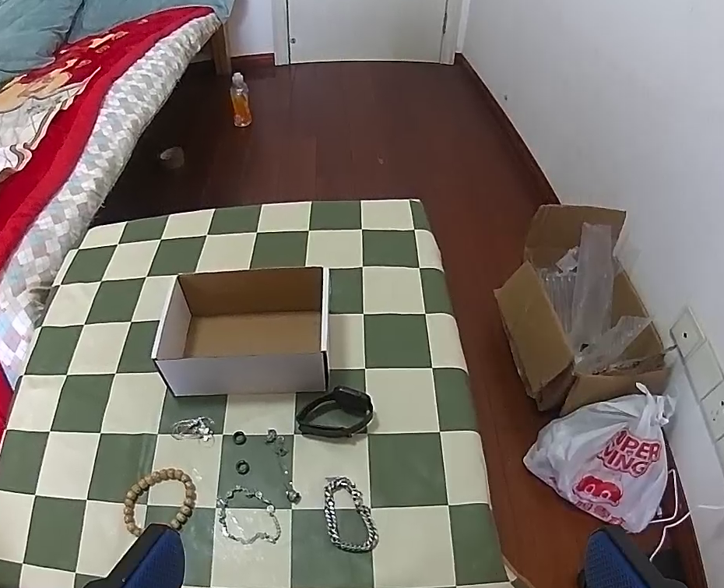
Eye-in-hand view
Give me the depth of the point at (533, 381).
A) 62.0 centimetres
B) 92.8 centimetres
B
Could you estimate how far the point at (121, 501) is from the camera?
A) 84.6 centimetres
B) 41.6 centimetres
B
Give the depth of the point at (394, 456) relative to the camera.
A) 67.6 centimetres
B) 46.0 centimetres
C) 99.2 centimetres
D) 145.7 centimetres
B
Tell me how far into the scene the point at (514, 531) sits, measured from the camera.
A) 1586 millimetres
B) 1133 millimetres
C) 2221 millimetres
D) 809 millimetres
D
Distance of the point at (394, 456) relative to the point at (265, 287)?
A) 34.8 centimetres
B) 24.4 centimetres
B
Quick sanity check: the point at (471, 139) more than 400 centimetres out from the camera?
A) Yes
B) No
B
